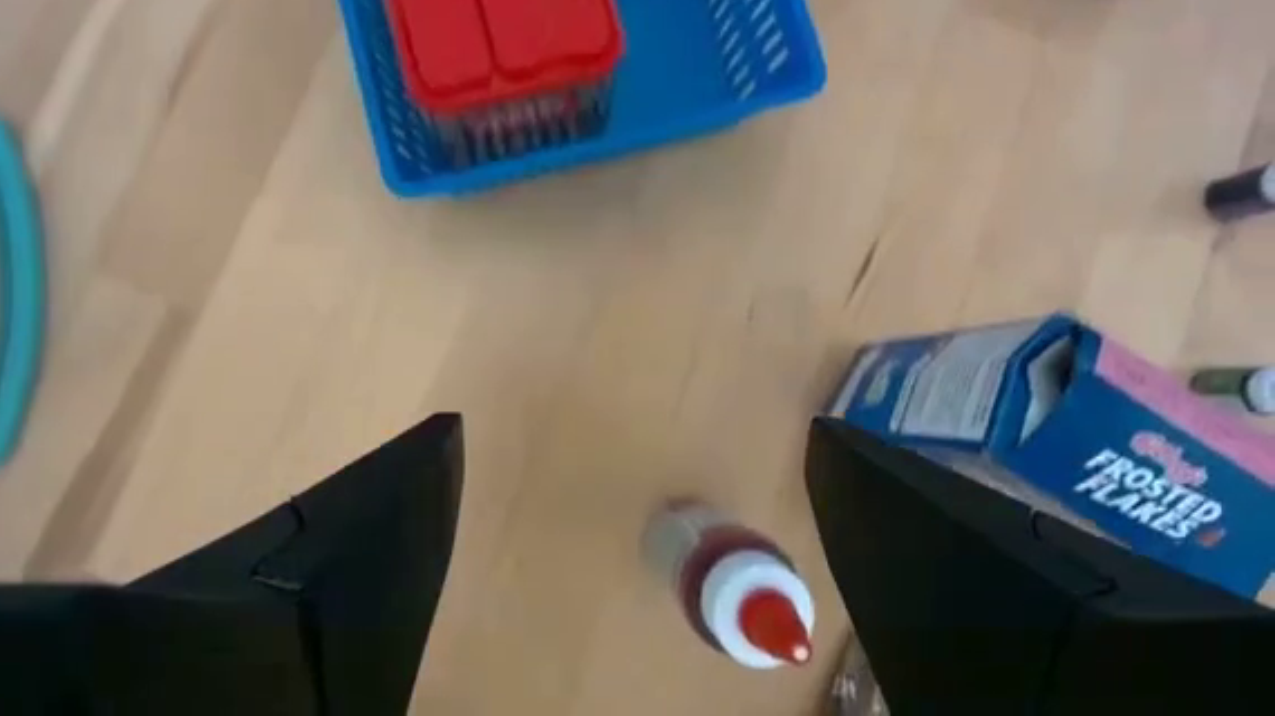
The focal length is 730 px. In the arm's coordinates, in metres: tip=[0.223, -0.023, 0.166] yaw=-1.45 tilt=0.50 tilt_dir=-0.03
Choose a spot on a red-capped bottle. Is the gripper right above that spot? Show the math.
Red-capped bottle: pixel (741, 596)
Spot straight below the gripper: (558, 433)
Gap right in the picture ≈ 0.042 m
Gap up in the picture ≈ -0.041 m
Picture right, in the arm's axes = (cos(yaw), sin(yaw)) = (cos(-1.45), sin(-1.45)) = (0.121, -0.993)
Picture up, in the arm's axes = (-sin(yaw), cos(yaw)) = (0.993, 0.121)
Move = gap right × picture right + gap up × picture up = 0.042 × (0.121, -0.993) + (-0.041) × (0.993, 0.121) = (-0.036, -0.047) m
New position = tip + move = (0.223, -0.023) + (-0.036, -0.047) = (0.187, -0.070) m
Distance to move = √((-0.036)² + (-0.047)²) = 0.059 m
Lined up (within 0.02 m)? 0.059 ≥ 0.02, so no
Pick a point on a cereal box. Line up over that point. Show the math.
Cereal box: pixel (1054, 437)
Spot straight below the gripper: (558, 433)
Gap right in the picture ≈ 0.109 m
Gap up in the picture ≈ 0.000 m
Picture right, in the arm's axes = (cos(yaw), sin(yaw)) = (cos(-1.45), sin(-1.45)) = (0.121, -0.993)
Picture up, in the arm's axes = (-sin(yaw), cos(yaw)) = (0.993, 0.121)
Move = gap right × picture right + gap up × picture up = 0.109 × (0.121, -0.993) + 0.000 × (0.993, 0.121) = (0.013, -0.108) m
New position = tip + move = (0.223, -0.023) + (0.013, -0.108) = (0.236, -0.131) m
Distance to move = √(0.013² + (-0.108)²) = 0.109 m
Lined up before moving (within 0.02 m)? 0.109 ≥ 0.02, so no
